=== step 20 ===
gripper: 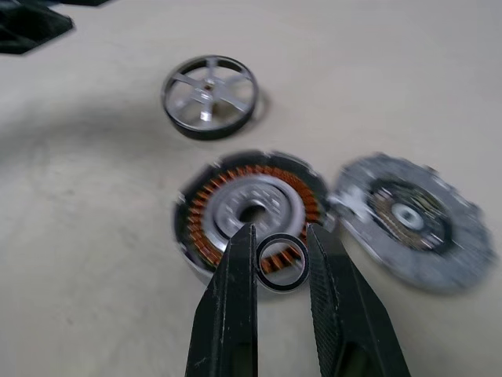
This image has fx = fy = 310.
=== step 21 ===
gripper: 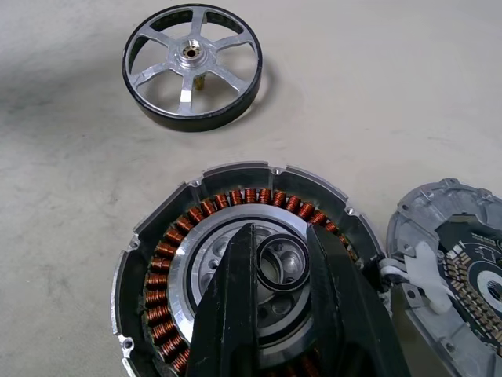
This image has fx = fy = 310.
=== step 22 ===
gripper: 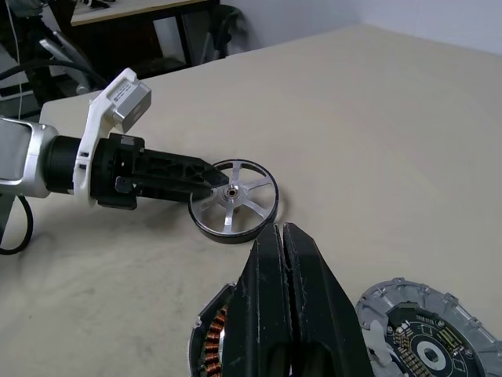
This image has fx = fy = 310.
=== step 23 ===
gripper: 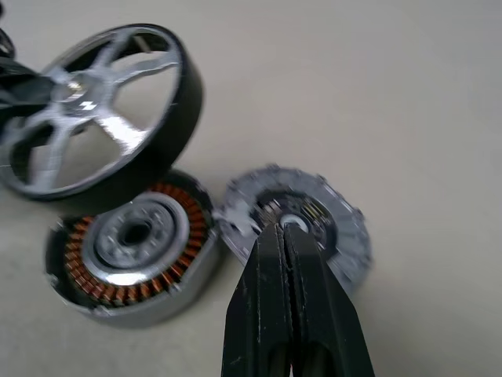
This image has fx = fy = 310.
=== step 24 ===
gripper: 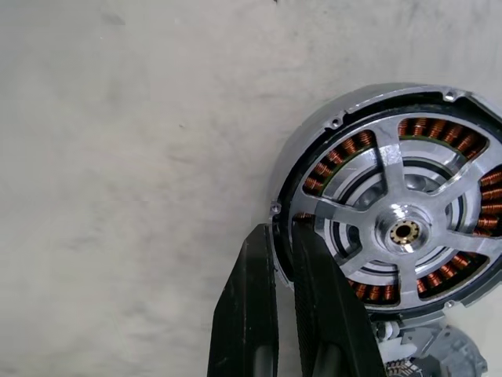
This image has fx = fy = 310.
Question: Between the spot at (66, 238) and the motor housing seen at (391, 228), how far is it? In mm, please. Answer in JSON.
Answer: {"value_mm": 126}

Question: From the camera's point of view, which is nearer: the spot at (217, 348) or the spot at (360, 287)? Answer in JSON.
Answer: {"value": "spot at (217, 348)"}

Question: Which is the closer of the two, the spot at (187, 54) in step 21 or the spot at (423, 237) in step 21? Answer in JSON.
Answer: {"value": "spot at (423, 237) in step 21"}

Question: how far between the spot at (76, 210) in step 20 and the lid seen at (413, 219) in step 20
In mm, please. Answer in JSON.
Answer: {"value_mm": 212}

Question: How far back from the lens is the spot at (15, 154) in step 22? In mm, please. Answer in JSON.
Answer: {"value_mm": 209}

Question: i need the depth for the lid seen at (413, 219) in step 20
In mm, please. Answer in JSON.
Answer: {"value_mm": 160}

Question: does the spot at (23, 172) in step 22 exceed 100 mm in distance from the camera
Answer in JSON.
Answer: {"value": true}

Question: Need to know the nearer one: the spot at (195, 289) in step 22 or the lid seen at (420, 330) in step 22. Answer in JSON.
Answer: {"value": "lid seen at (420, 330) in step 22"}

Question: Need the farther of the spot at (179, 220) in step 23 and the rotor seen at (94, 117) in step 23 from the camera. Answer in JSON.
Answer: {"value": "spot at (179, 220) in step 23"}

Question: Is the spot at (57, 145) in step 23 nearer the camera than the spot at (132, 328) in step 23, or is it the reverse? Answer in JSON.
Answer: {"value": "spot at (57, 145) in step 23"}

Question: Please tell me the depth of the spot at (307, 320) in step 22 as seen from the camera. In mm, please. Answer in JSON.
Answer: {"value_mm": 63}

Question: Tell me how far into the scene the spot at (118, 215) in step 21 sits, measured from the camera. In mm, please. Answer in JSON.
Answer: {"value_mm": 146}

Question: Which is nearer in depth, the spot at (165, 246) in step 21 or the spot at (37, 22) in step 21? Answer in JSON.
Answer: {"value": "spot at (165, 246) in step 21"}

